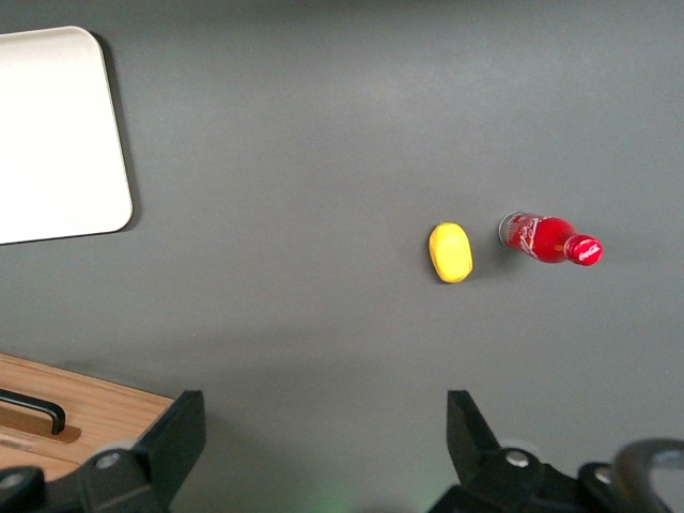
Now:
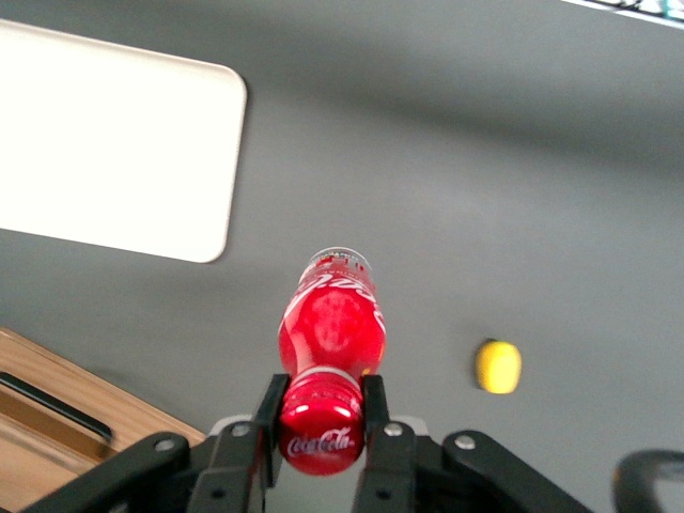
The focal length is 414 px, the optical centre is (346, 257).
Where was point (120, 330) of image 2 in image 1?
[67, 319]
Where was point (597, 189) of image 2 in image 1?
[502, 24]
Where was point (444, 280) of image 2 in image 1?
[363, 176]
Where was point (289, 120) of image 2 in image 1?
[153, 60]
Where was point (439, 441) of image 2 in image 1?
[416, 350]
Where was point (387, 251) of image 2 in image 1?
[294, 163]
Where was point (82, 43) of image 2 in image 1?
out of view
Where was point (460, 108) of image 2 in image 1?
out of view
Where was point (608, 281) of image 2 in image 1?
[549, 123]
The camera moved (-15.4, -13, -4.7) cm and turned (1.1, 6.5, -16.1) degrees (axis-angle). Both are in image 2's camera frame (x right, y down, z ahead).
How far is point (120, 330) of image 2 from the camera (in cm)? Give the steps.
Same point in image 1: (67, 319)
Lens distortion: small
Without the rotation = (67, 319) rotated by (-1.1, -6.5, 16.1) degrees = (-16, 239)
Shift in x = -16 − 120 = -136 px
Pixels from centre = -16 − 346 = -362 px
Depth = (focal length × move right − pixels from centre × move ahead) ÷ shift = (414 × (-15.4) − (-362) × (-4.7)) ÷ (-136) = (-6375.6 − 1701.4) ÷ (-136) = -8077 ÷ (-136) = 59.4 cm
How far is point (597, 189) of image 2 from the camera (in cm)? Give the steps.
Same point in image 1: (502, 24)
Lens distortion: small
Without the rotation = (502, 24) rotated by (-1.1, -6.5, 16.1) degrees = (503, 87)
Shift in y = 87 − 189 = -102 px
Pixels from centre = 87 − 257 = -170 px
Depth = (focal length × move down − pixels from centre × move ahead) ÷ shift = (414 × (-13) − (-170) × (-4.7)) ÷ (-102) = (-5382 − 799) ÷ (-102) = -6181 ÷ (-102) = 60.6 cm
